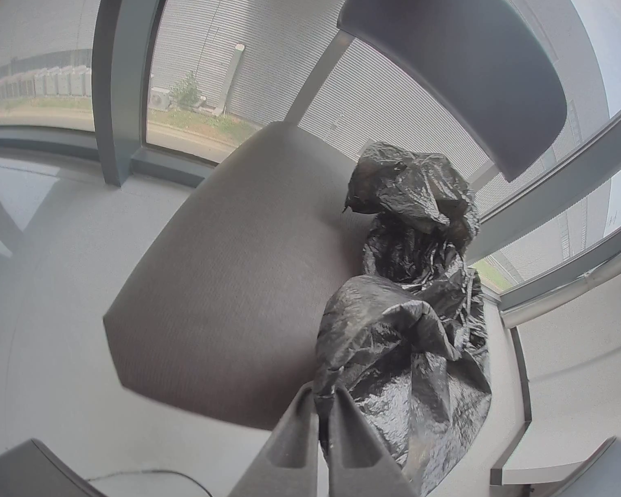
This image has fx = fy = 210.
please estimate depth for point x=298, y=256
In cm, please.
17.0

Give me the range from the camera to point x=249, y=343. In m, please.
0.115

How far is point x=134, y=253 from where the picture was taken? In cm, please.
48.1

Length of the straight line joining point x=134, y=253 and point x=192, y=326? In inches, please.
22.1

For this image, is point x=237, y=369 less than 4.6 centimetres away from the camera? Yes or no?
No

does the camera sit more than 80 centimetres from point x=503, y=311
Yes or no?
Yes

